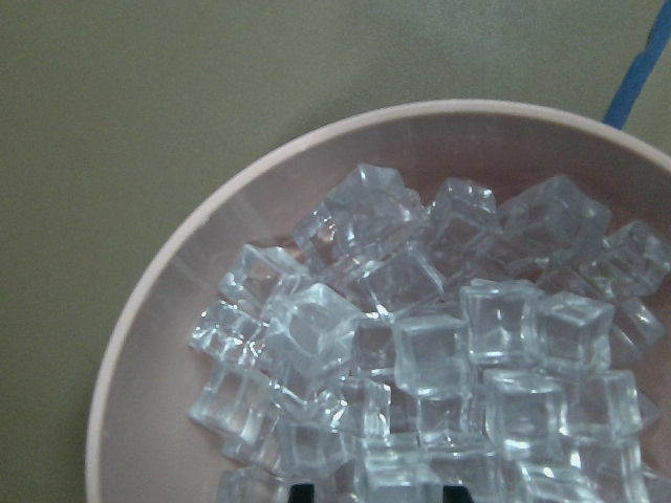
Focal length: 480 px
In the real world, how wide is the ice at pixel (432, 369) (centimeters)? Number only. 2.4
Quick check: how far is the ice at pixel (432, 369) from the pink bowl at pixel (148, 456) (centimeters)? Number only. 9.6
